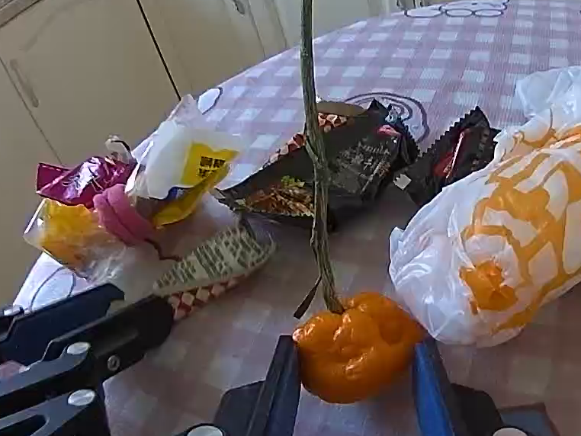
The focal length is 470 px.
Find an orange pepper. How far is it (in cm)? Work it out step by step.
Location: (356, 351)
Edges: (326, 310), (384, 385)
Size in pixels = √((384 − 326)² + (385 − 310)²) = 95 px
Real size ≈ 2.6 cm
Distance = focal length × real size / size in pixels = 470 × 2.6 / 95 = 12.9 cm
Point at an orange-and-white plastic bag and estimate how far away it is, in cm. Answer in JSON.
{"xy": [572, 186], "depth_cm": 11.4}
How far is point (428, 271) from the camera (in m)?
0.12
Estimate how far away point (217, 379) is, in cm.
15.2
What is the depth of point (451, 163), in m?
0.18
